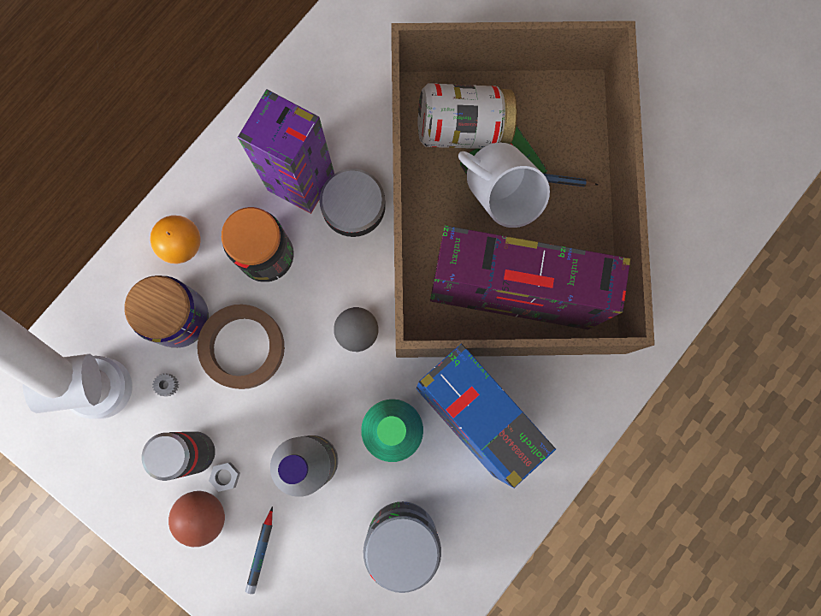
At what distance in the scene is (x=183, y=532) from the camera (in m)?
0.945

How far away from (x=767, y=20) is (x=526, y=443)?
28.21 inches

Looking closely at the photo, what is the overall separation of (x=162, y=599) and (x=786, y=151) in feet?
4.468

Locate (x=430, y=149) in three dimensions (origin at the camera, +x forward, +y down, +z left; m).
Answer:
(1.079, -0.214, -0.027)

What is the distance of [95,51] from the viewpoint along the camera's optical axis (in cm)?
110.5

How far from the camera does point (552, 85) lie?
109.4 cm

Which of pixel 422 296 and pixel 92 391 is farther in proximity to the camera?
pixel 422 296

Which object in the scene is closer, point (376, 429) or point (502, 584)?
point (376, 429)

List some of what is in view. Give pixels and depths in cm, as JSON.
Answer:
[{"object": "gear", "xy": [160, 385], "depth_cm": 102.0}, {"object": "jar", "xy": [466, 115], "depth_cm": 97.3}]

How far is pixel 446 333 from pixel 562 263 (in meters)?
0.214

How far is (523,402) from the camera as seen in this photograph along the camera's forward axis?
1035mm

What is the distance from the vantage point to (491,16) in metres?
1.111

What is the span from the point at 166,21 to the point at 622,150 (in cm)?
69.9

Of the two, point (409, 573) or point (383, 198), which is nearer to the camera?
point (409, 573)

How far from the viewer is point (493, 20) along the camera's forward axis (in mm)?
1110

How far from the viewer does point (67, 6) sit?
99.9cm

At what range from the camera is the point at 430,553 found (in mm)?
865

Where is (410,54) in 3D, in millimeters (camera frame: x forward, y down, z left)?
(1043, -330, -1)
